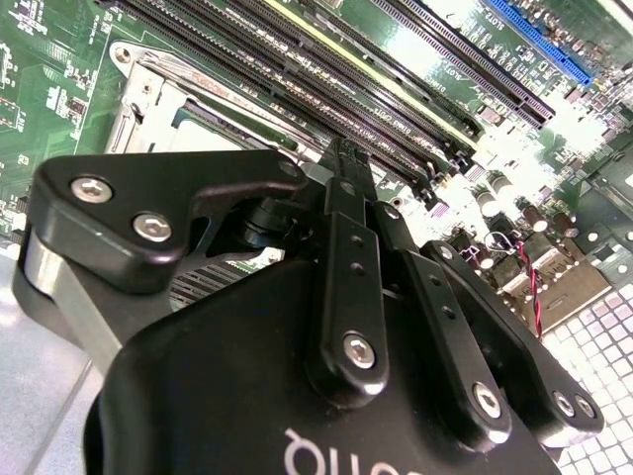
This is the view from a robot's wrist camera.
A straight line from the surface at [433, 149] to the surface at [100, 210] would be 13.2 centimeters long.
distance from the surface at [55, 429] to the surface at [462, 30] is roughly 22.1 centimeters
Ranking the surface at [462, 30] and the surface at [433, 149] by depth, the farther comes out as the surface at [433, 149].
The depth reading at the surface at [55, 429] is 15.8 centimeters.
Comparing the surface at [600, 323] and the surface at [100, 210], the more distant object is the surface at [600, 323].
